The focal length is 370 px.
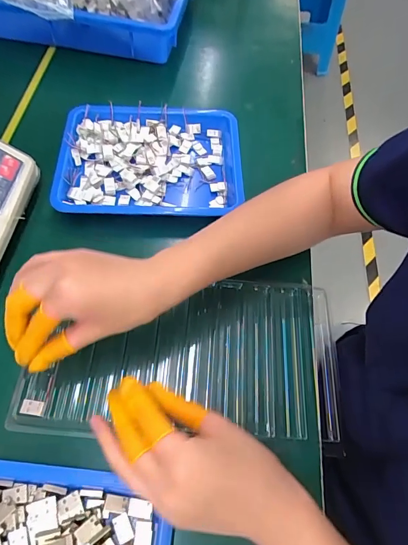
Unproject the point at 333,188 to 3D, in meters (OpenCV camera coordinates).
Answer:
(0.129, -0.084, 0.370)

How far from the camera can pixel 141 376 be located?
1.376 ft

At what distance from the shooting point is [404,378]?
0.795 feet

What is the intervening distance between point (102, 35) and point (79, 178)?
0.256 meters

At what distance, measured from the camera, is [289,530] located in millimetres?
241

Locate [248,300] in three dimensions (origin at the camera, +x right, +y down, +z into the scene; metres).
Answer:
(0.052, 0.033, 0.434)

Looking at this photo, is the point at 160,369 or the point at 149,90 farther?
the point at 149,90

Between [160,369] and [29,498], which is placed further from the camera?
[160,369]

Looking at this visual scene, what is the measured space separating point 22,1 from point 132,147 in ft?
0.854

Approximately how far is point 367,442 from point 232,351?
0.180 metres

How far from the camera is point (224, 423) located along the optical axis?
27.0 centimetres

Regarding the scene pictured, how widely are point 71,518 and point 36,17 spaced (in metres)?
0.611

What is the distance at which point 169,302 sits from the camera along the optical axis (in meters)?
0.302

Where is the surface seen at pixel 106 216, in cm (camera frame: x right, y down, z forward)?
(-10.9, -6.2, 41.5)

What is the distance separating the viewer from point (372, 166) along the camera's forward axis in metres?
0.320

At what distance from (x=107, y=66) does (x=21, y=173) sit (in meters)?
0.283

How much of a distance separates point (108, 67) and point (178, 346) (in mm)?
457

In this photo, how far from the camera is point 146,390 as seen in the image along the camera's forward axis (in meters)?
0.278

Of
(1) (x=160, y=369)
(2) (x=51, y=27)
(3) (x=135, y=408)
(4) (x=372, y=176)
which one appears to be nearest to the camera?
(3) (x=135, y=408)

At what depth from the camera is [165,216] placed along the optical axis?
1.377 ft

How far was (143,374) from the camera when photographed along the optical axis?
1.377ft

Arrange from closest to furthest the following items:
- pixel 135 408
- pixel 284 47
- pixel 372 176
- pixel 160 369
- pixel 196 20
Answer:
pixel 135 408 → pixel 372 176 → pixel 160 369 → pixel 284 47 → pixel 196 20
